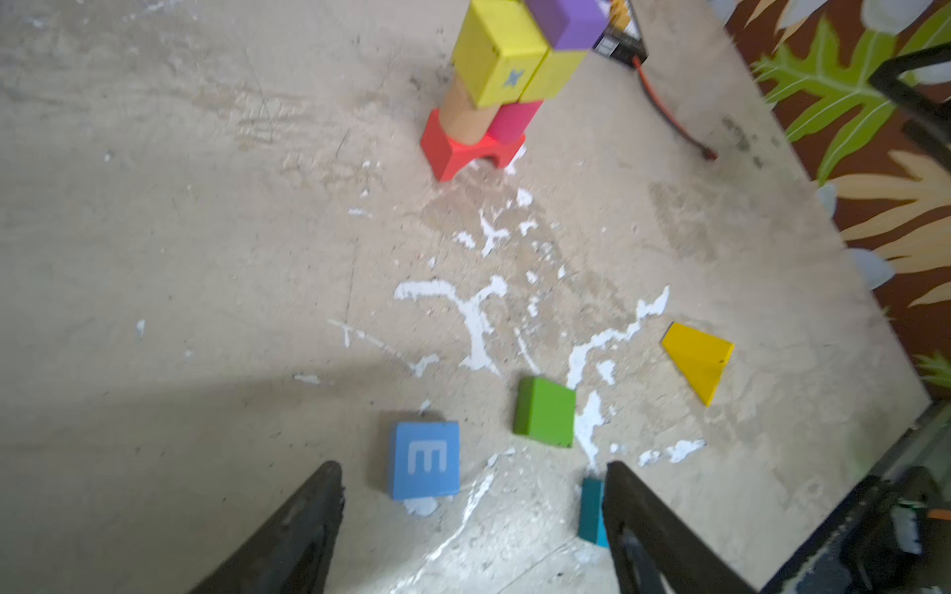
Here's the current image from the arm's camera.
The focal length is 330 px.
Range to the blue cube near column 424, row 448 in inches?
=> 6.0 inches
How far is the green cube near column 546, row 401 from me, looking through this camera in inches?
=> 7.2 inches
How wide does the blue cube near column 424, row 448 measure in inches?
=> 1.2 inches
How far does the tan cylinder near column 463, row 120 lie from the point of view of this shot in inches?
=> 7.3 inches
With the gripper opened to 2 inches, will the green cube near column 546, row 401 fit between the fingers?
=> Yep
